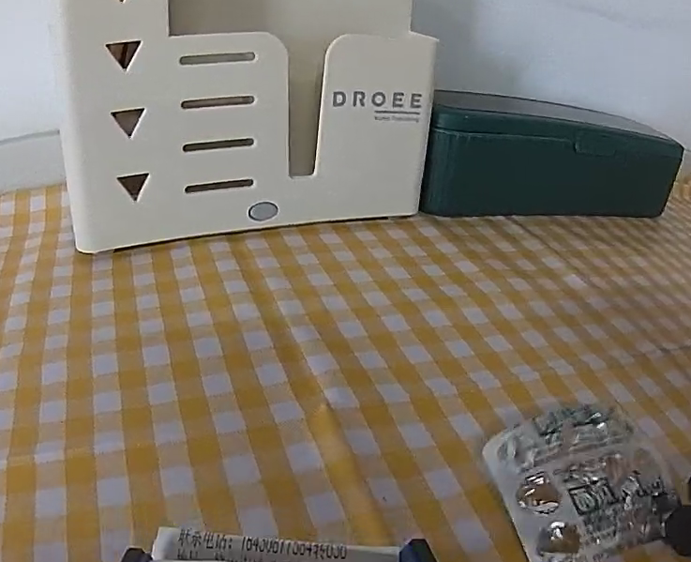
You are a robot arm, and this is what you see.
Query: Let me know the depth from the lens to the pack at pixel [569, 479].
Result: approx. 176 mm
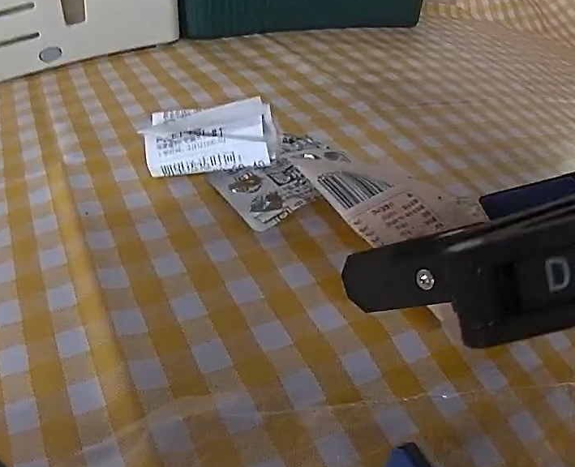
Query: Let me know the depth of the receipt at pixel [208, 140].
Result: approx. 211 mm
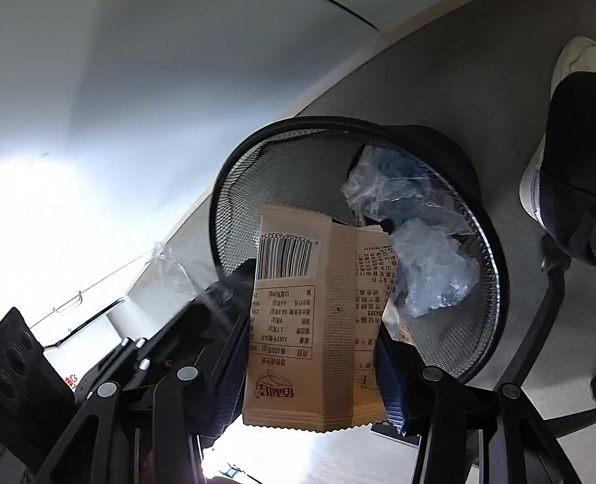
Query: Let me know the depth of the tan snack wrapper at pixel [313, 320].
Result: approx. 107 mm
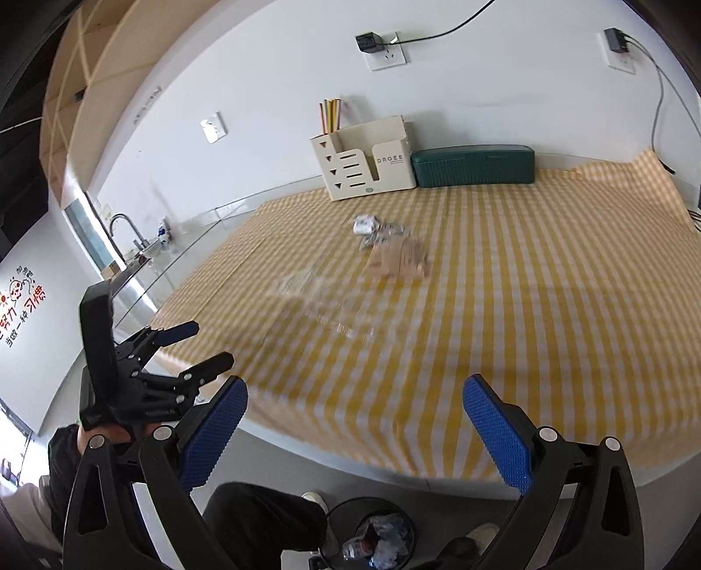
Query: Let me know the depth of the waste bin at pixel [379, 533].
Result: approx. 574 mm
